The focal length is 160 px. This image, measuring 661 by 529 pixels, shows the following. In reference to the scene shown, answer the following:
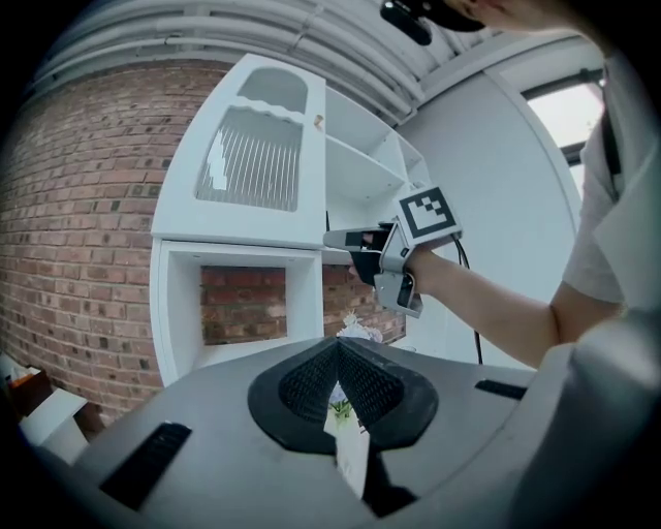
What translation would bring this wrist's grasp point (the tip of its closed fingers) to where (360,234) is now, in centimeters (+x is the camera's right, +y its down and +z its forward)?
(3.1, -9.3, 10.2)

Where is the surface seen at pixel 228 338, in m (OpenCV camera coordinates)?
(-0.344, 0.251, 0.429)

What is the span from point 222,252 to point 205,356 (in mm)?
292

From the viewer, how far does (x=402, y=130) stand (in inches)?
45.97

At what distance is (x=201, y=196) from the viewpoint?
0.624ft

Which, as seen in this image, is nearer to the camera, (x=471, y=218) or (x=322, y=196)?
(x=322, y=196)

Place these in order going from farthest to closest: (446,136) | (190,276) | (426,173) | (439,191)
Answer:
(446,136) > (426,173) > (190,276) > (439,191)

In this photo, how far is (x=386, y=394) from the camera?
0.198 feet

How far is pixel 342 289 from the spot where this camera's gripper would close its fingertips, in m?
0.590

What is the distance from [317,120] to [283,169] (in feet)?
0.641

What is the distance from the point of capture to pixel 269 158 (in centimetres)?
25.5

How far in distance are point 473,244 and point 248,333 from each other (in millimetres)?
1263

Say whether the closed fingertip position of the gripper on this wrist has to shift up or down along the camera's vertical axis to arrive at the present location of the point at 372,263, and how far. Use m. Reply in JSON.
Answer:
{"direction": "up", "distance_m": 0.051}

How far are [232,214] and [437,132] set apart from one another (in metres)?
1.560

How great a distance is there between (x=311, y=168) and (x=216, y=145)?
191 mm

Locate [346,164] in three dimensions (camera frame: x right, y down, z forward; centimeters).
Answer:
(4.5, -32.5, 46.7)

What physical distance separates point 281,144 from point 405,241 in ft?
1.017

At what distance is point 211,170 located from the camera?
0.199 m

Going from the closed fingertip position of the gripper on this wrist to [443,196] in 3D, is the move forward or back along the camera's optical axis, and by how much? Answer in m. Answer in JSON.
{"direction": "forward", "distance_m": 0.039}

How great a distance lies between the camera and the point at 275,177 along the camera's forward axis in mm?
258

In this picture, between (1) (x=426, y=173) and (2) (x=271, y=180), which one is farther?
(1) (x=426, y=173)

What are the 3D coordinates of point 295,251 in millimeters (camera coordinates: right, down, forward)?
(-69, -20, 283)

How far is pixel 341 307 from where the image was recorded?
26.82 inches

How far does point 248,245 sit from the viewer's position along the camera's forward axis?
0.782 feet

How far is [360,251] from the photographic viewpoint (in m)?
0.219

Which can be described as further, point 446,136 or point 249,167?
point 446,136

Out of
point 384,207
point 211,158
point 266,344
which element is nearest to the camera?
point 211,158
